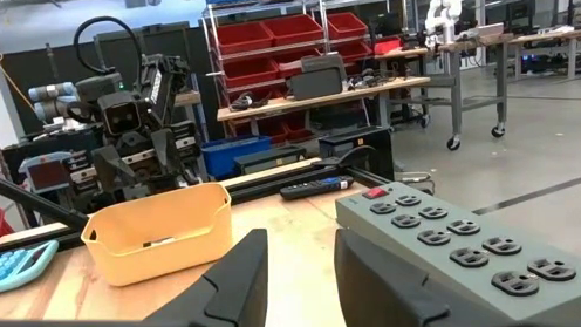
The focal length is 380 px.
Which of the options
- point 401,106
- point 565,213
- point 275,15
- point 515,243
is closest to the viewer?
point 515,243

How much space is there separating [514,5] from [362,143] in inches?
146.32

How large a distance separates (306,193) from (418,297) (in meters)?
0.632

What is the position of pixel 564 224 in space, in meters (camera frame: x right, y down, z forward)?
(1.387, 0.312, 1.991)

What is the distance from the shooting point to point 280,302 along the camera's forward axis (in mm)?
411

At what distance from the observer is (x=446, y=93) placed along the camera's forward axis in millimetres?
4135

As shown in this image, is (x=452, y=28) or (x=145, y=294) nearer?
(x=145, y=294)

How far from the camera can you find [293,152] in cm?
244.5

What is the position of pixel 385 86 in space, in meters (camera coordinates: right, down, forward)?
(0.734, -0.597, 3.011)

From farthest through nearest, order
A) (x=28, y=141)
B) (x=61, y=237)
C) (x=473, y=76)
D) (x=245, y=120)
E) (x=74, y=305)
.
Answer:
1. (x=473, y=76)
2. (x=245, y=120)
3. (x=28, y=141)
4. (x=61, y=237)
5. (x=74, y=305)

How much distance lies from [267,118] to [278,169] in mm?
2487

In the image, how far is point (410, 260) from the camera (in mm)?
404

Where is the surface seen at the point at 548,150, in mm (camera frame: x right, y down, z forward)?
(1998, -97, 3051)

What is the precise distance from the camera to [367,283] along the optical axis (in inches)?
3.14

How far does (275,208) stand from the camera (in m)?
0.679

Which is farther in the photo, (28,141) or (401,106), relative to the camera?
(401,106)

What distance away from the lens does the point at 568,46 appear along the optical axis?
5062 millimetres

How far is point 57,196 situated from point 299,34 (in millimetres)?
2300

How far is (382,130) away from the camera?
2.552 m

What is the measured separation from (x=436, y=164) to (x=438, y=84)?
69.7 centimetres

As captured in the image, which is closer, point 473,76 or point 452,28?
point 452,28

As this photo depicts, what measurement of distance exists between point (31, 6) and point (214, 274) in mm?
5492

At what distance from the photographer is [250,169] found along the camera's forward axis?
236.2 centimetres
